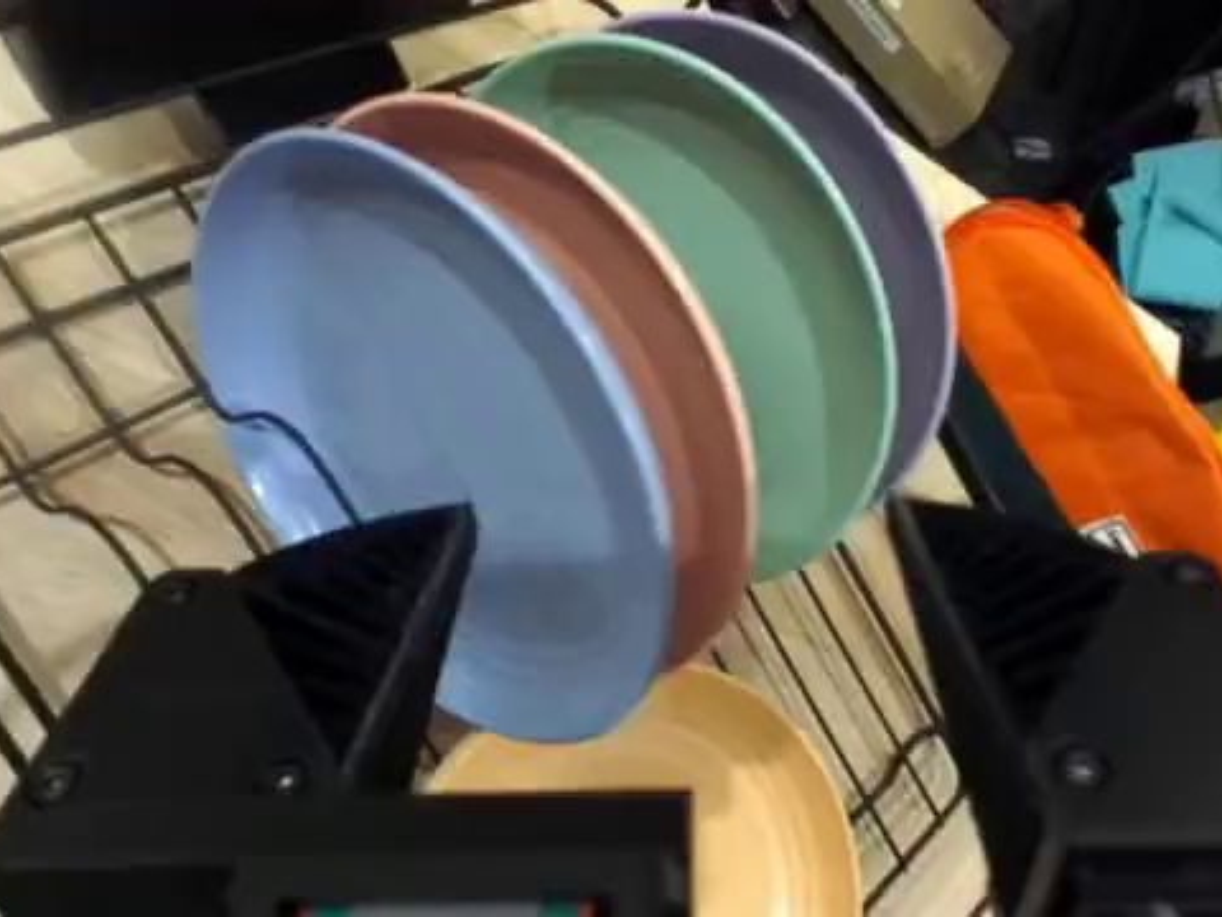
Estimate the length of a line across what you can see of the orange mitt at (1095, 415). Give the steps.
True span ≈ 7.5 cm
Edges: (1028, 459), (1167, 369)
Span in pixels = √((1167 − 1028)² + (459 − 369)²) = 166 px
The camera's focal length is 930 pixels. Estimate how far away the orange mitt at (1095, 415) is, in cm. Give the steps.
Distance from the camera = focal length × true span / span in pixels = 930 × 7.5 / 166 = 42.0 cm
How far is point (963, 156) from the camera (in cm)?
182.5
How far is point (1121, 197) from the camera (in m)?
1.667
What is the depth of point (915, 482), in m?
0.458
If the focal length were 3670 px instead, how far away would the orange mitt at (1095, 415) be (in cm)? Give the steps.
Distance from the camera = focal length × true span / span in pixels = 3670 × 7.5 / 166 = 165.8 cm
